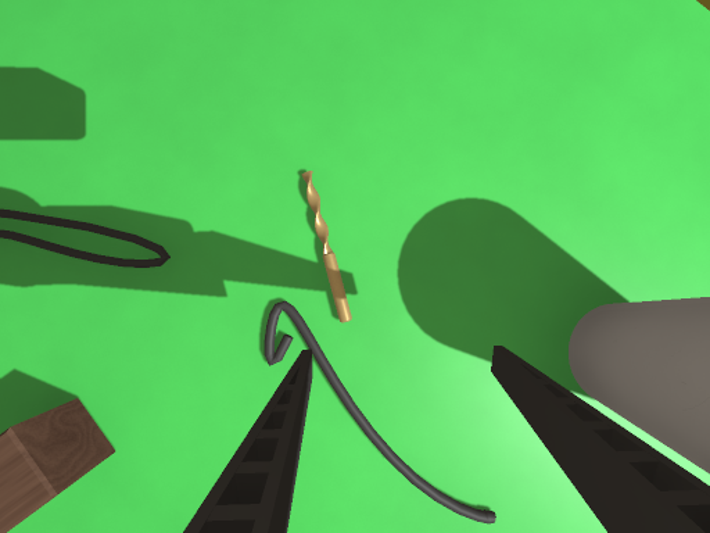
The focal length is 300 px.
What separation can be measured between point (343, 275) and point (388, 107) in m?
0.102

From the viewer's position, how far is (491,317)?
172mm

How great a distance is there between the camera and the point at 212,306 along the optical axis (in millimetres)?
167

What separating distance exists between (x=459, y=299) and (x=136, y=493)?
20.4cm

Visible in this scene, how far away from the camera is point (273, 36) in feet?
0.579

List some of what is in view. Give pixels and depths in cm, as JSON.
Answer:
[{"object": "cube", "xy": [46, 458], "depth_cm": 13.2}]

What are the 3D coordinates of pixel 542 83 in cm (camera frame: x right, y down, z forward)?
(11.3, -10.9, 18.1)

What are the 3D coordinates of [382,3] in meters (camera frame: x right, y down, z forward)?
(0.016, -0.157, 0.180)

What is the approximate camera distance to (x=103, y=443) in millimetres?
157

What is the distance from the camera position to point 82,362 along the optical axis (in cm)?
16.3

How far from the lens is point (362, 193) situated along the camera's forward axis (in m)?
0.173

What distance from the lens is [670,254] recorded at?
0.178 meters

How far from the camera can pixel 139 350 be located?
16.4 centimetres

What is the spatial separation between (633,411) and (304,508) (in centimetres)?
16.6

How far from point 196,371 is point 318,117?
0.158m
